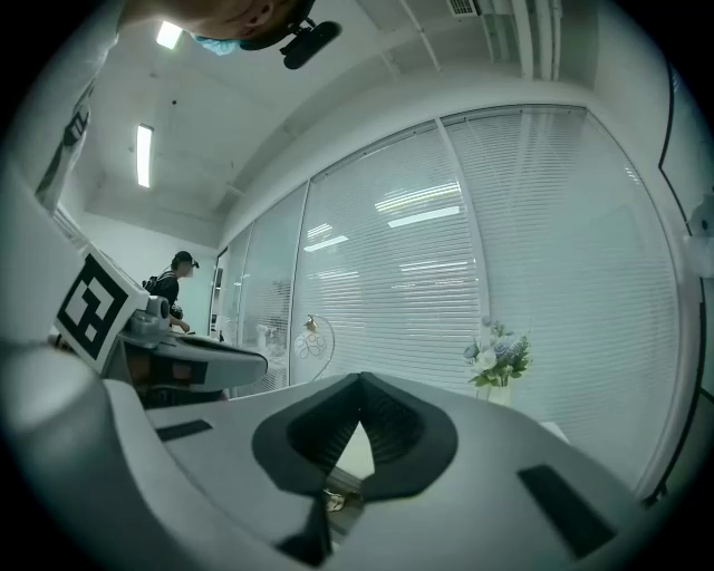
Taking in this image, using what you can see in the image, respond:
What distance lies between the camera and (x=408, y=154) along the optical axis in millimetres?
813

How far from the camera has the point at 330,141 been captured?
1.294 meters

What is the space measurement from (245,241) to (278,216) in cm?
86.1

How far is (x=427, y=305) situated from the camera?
644 millimetres

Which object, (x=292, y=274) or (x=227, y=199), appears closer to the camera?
(x=292, y=274)

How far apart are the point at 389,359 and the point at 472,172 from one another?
943 millimetres

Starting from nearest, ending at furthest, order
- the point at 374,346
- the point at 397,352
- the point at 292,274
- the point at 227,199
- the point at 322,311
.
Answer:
1. the point at 397,352
2. the point at 374,346
3. the point at 322,311
4. the point at 292,274
5. the point at 227,199

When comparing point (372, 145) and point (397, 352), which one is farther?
point (372, 145)

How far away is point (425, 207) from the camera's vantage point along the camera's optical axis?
28.11 inches

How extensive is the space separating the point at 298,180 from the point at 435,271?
1547mm

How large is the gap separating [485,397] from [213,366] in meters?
0.748

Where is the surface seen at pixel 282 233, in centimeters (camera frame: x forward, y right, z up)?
(139.3, -67.9, 47.1)

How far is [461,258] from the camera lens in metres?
0.599

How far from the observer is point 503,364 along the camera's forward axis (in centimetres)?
28.1

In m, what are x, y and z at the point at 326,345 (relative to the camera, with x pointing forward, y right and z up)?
(0.668, -0.134, -0.244)

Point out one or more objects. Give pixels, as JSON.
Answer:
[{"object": "person", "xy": [171, 293]}]

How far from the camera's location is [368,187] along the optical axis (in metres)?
0.932

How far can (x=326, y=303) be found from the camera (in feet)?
3.109
